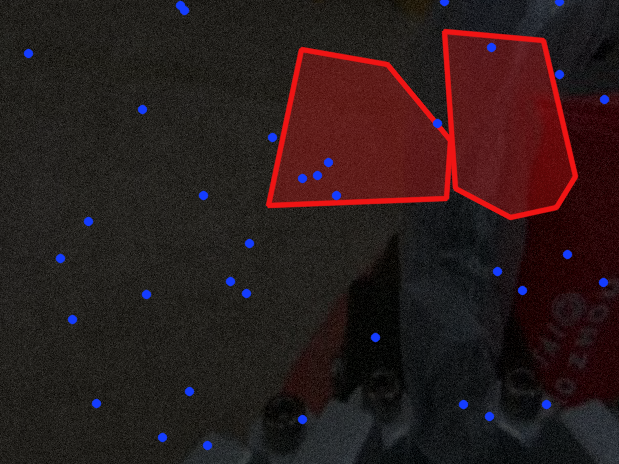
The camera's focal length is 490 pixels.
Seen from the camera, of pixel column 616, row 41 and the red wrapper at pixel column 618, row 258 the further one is pixel column 616, row 41.
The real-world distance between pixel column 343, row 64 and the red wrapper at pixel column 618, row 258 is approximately 0.801 meters.
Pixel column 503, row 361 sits 0.097 meters from the camera.
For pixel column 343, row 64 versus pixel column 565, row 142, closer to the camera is pixel column 565, row 142.
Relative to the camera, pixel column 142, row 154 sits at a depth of 0.678 meters.
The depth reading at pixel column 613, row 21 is 0.132 meters.
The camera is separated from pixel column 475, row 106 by 0.105 meters.
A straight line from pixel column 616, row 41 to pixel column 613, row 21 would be 0.007 meters long.
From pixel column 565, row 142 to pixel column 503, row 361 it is 0.046 meters.
